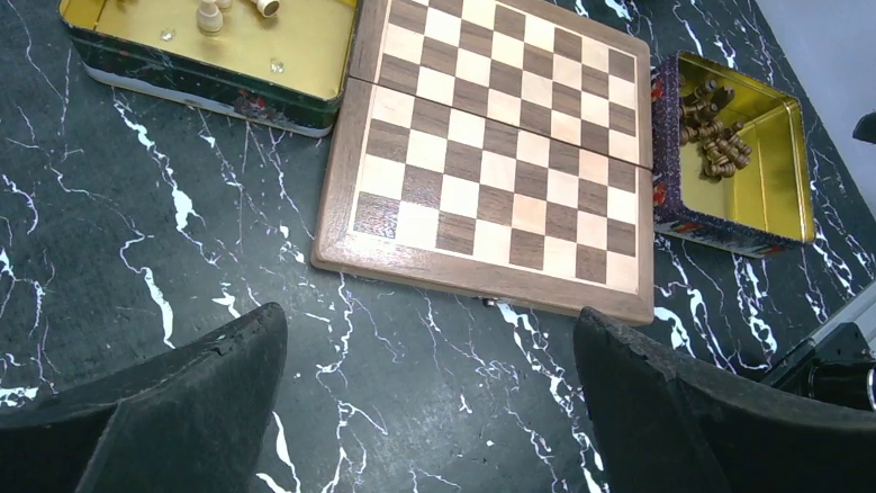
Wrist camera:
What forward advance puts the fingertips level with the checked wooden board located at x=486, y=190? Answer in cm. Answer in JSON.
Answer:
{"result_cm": 20.5}
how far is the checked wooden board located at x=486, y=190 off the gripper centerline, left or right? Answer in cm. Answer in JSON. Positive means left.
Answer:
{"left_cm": -4.2}
